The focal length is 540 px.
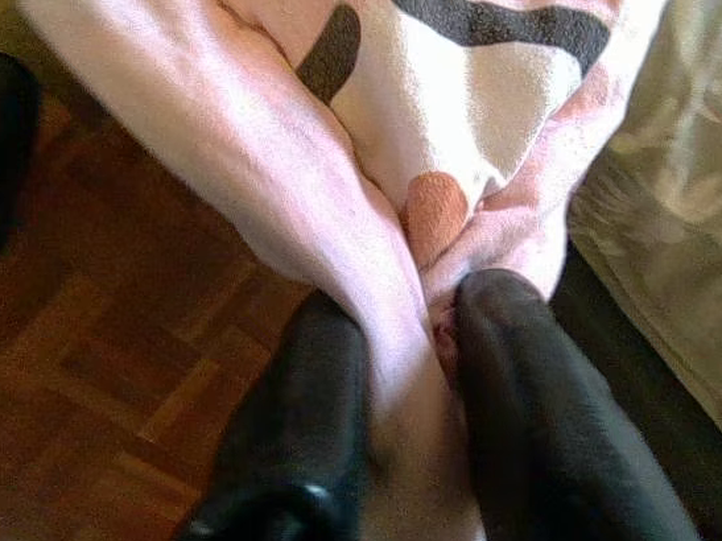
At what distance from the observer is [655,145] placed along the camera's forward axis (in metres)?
0.383

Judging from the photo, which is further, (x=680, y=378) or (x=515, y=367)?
(x=680, y=378)

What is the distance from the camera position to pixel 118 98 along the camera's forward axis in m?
0.080

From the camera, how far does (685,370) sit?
690 millimetres

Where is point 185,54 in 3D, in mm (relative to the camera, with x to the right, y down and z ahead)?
(-27, -33, 81)

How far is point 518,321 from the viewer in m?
0.075

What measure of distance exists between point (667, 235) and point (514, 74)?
0.454 metres

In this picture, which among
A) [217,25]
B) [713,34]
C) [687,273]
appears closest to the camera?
[217,25]

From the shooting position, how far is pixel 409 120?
8.4 cm

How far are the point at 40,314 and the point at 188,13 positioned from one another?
615mm

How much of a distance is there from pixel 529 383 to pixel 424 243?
30 millimetres

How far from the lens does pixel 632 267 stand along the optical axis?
1.777 feet

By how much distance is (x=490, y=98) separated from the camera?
88 millimetres

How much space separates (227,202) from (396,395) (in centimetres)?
3.7

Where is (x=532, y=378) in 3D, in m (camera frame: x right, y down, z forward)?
(0.021, 0.013, 0.066)

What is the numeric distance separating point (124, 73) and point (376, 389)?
0.198 feet

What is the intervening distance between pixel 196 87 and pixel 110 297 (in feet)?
2.008

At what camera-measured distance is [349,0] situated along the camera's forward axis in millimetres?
85

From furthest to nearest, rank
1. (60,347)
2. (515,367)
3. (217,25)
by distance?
1. (60,347)
2. (217,25)
3. (515,367)

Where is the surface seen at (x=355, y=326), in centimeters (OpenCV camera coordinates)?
(-0.1, 0.8, 7.2)

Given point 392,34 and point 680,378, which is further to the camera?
point 680,378

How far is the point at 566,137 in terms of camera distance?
0.097 metres

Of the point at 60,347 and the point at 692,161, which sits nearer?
the point at 692,161
